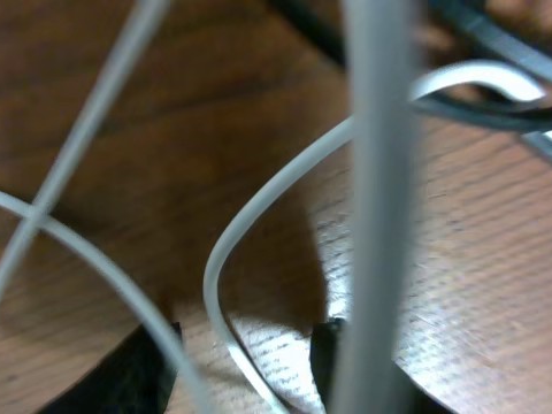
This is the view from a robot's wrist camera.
the surface at (246, 315) range from camera (centimetres): 10.0
the surface at (413, 55) observed depth (centimetres): 8.4
depth of the surface at (10, 136) (centimetres): 8.0
straight-line distance the surface at (160, 143) to the surface at (246, 315) (centimetres): 5.0
